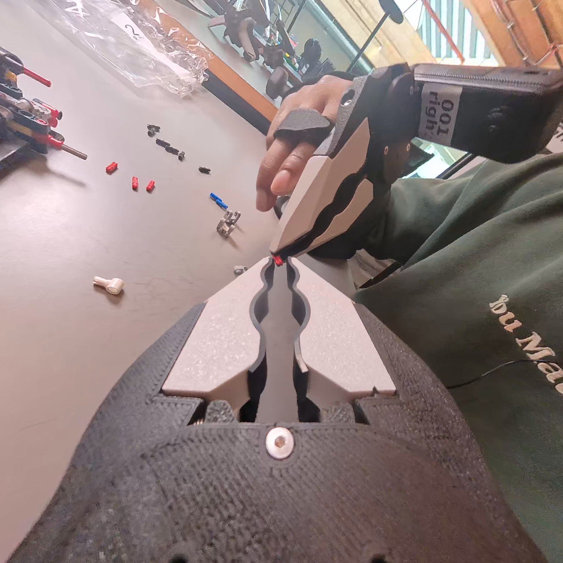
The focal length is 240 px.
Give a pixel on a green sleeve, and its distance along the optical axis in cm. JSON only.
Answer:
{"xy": [457, 274], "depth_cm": 25.3}

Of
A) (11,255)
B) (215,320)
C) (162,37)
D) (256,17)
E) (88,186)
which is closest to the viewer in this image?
(215,320)

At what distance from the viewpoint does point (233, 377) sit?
0.220ft

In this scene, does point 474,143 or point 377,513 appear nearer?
point 377,513

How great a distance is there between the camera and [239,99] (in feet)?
1.848

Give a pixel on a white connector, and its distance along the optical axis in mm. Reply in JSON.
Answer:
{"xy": [110, 283], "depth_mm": 153}

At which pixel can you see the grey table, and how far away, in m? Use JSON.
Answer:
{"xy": [91, 243], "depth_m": 0.168}

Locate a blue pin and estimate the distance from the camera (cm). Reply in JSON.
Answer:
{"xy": [218, 201], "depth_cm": 29.0}

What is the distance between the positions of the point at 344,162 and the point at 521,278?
0.202 meters

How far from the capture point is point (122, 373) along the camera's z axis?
13.4 centimetres

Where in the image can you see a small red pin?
[277,260]

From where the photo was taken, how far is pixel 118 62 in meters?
0.339

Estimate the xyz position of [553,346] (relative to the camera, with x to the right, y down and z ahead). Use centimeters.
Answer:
(20.5, 4.9, 17.8)

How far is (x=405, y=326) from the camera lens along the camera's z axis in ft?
0.868

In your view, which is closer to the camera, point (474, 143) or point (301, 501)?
point (301, 501)

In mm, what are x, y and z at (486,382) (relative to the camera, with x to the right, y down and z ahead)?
(172, 85, 198)

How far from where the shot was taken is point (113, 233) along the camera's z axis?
0.183 meters

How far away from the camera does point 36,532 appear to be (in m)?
0.041

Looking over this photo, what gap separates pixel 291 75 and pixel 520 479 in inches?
43.32

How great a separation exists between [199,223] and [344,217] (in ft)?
0.509

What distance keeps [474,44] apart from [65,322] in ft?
21.793

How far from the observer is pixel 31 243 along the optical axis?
0.145 metres

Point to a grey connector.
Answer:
[228, 224]
